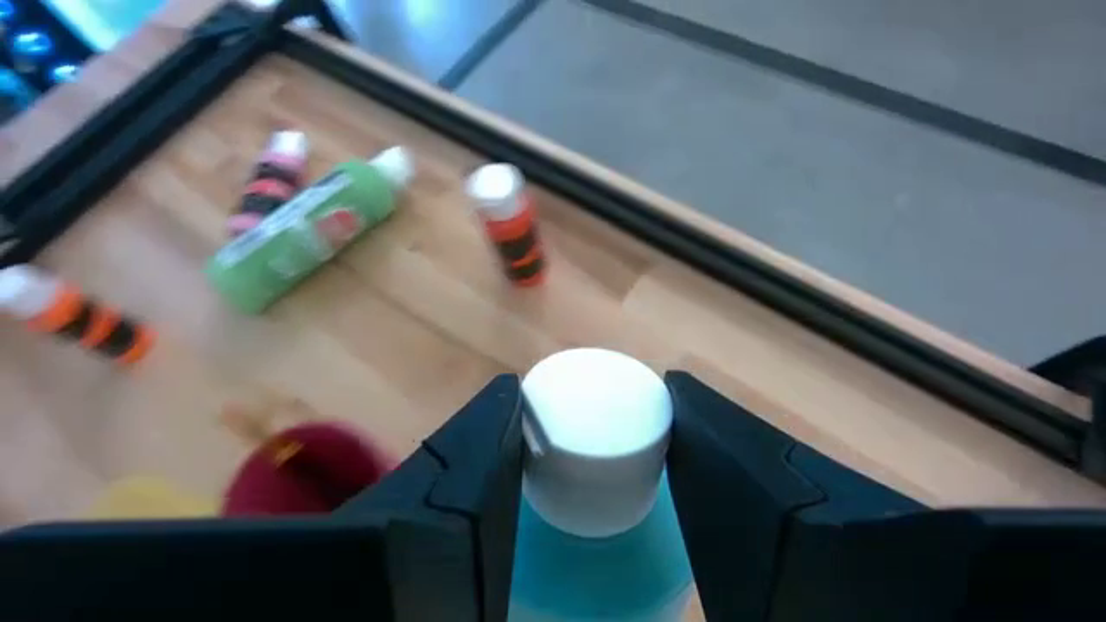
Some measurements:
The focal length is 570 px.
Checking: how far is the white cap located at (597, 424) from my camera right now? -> about 92 mm
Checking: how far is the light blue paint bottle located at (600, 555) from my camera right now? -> about 101 mm
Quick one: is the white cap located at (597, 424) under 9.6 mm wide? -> no
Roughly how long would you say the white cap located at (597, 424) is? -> about 33 mm
